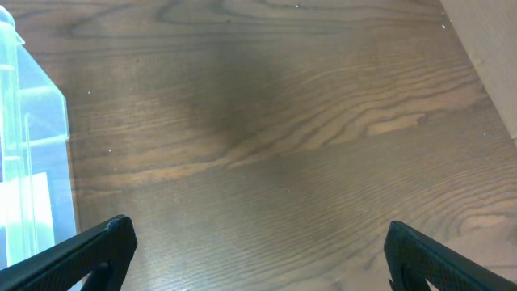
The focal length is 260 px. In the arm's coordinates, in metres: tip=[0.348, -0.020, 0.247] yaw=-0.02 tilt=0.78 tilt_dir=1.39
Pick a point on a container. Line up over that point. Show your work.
Container: pixel (22, 222)
Spot straight below the gripper: (225, 237)
Gap right in the image ~ -0.153 m
Gap up in the image ~ 0.009 m
Image right, in the arm's axes = (cos(yaw), sin(yaw)) = (cos(-0.02), sin(-0.02)) = (1.000, -0.020)
Image up, in the arm's axes = (-sin(yaw), cos(yaw)) = (0.020, 1.000)
Move = gap right * image right + gap up * image up = -0.153 * (1.000, -0.020) + 0.009 * (0.020, 1.000) = (-0.153, 0.012) m
Goal = tip + move = (0.348, -0.020) + (-0.153, 0.012) = (0.195, -0.008) m
Distance to move = sqrt((-0.153)**2 + 0.012**2) = 0.153 m
Lined up before the move (within 0.02 m)? 0.153 >= 0.02, so no
